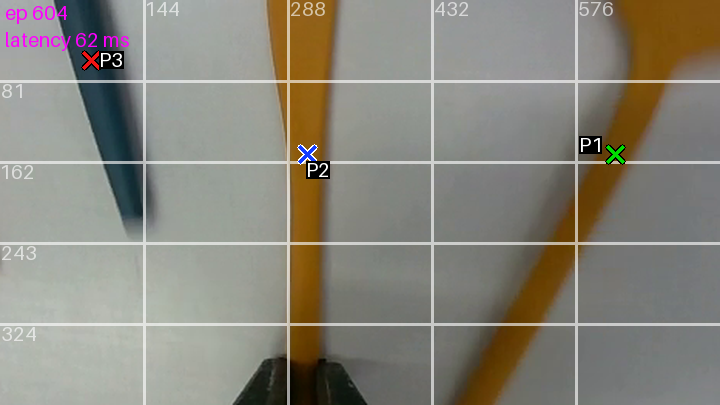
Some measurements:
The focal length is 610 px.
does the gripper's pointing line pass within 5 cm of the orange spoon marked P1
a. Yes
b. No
b.
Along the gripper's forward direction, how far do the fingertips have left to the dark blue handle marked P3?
3.5 cm
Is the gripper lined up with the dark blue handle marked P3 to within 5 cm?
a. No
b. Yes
a.
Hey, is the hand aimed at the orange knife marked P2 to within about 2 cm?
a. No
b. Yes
a.
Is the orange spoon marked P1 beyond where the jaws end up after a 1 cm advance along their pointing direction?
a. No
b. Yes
b.
